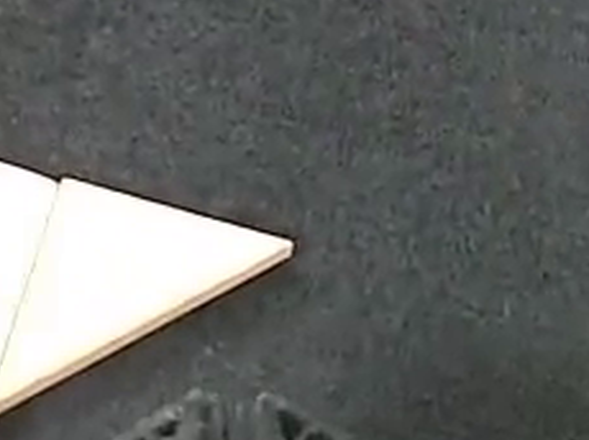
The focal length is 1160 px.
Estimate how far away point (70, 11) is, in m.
0.18
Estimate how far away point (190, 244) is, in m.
0.17
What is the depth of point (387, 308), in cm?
18.0
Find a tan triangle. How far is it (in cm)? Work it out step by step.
Pixel: (126, 262)
Endpoints: (64, 183), (145, 334)
Size in pixels = sqrt((145 - 64)**2 + (334 - 183)**2) = 171 px
Real size ~ 2.5 cm
Depth = focal length * real size / size in pixels = 1160 * 2.5 / 171 = 17.0 cm
